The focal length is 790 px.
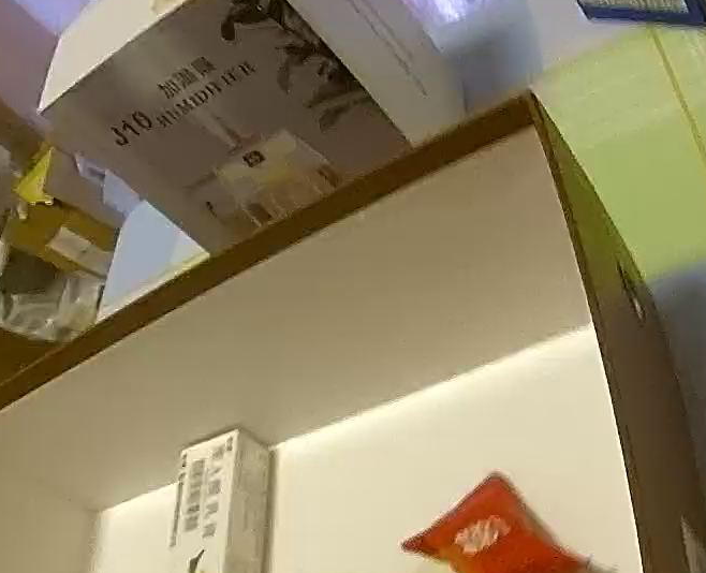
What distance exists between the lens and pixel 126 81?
0.348 m

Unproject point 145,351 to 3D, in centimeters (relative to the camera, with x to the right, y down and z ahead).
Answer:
(-8.9, 2.7, 33.7)

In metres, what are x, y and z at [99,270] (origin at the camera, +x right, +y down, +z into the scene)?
(-0.344, -0.028, 1.067)

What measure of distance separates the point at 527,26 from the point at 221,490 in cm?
34.4

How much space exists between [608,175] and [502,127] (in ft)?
0.486

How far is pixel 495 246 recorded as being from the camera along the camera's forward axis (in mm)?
289

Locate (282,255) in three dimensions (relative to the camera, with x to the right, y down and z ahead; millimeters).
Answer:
(-25, -11, 294)

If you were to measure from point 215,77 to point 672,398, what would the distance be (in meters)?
0.228

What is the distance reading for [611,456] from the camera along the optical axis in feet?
0.937

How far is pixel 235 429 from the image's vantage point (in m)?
0.378

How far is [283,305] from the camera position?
0.314 meters

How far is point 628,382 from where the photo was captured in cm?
18.0

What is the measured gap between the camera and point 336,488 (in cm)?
35.6

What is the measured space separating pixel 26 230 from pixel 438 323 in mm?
863

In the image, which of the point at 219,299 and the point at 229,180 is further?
the point at 229,180

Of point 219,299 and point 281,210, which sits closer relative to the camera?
point 219,299

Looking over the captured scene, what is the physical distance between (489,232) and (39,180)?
88.2 cm

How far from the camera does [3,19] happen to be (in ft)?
4.702

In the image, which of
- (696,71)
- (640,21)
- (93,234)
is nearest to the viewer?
(696,71)

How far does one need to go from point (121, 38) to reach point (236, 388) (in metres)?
0.167

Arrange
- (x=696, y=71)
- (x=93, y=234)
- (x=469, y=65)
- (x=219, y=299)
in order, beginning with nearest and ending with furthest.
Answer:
1. (x=219, y=299)
2. (x=696, y=71)
3. (x=469, y=65)
4. (x=93, y=234)

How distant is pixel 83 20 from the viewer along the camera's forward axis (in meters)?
0.388

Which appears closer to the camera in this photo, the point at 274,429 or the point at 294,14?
the point at 294,14
